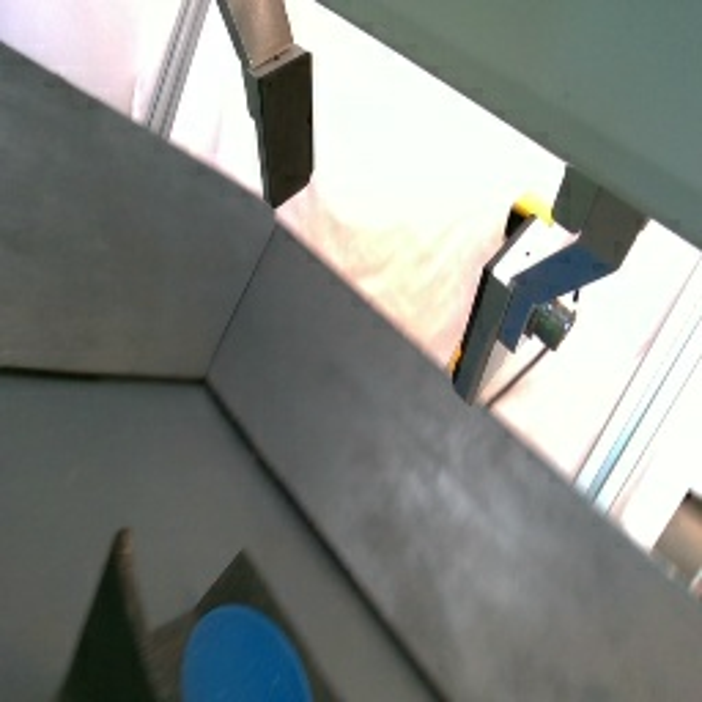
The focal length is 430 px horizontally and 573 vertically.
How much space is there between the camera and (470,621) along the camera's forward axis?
0.357 meters

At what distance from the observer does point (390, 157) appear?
2.056ft

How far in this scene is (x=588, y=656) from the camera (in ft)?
1.126

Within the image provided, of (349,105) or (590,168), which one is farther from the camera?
(349,105)

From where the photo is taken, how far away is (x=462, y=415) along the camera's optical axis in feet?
1.501

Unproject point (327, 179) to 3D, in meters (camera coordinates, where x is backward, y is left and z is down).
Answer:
(-0.675, 0.024, -0.206)

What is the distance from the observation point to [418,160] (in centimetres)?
60.7

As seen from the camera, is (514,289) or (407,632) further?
(407,632)

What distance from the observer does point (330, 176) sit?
0.673 meters

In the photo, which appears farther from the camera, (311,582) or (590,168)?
(311,582)

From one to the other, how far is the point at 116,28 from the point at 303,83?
3.124ft

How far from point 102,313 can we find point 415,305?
1.271 ft

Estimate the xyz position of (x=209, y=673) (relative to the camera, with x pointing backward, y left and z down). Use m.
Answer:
(-0.146, 0.046, 0.082)

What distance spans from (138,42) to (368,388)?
818 mm

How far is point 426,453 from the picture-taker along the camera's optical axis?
1.430 ft

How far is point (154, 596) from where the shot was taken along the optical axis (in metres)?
0.269

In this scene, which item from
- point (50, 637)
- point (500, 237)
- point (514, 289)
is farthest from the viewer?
point (500, 237)

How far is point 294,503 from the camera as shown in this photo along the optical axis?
0.417 m

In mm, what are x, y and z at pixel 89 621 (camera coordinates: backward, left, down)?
(-197, 117, 93)

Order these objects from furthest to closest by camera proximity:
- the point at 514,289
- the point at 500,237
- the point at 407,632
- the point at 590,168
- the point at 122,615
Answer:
the point at 500,237 > the point at 407,632 > the point at 122,615 > the point at 514,289 > the point at 590,168

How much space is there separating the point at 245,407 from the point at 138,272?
150mm

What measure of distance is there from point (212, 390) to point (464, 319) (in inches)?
13.02

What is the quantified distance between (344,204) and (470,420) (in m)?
0.330
